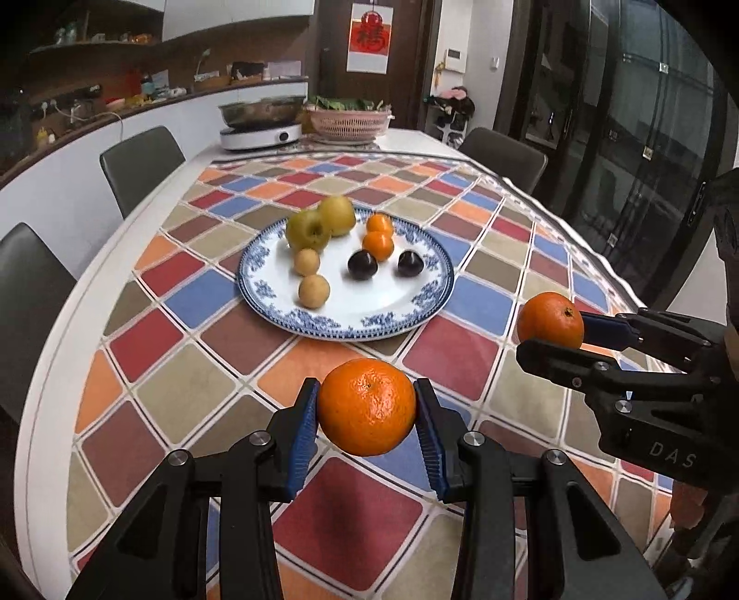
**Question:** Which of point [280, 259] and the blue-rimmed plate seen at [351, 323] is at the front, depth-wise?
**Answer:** the blue-rimmed plate seen at [351, 323]

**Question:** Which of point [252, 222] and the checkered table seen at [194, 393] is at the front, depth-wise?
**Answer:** the checkered table seen at [194, 393]

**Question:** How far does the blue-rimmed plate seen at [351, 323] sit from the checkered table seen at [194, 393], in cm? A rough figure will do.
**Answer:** ~13 centimeters

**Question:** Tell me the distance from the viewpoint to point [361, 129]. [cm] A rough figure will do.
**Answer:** ~66 centimeters

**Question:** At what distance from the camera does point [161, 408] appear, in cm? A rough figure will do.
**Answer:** ~16 centimeters

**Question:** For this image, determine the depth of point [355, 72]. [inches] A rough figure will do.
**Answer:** ~65 inches

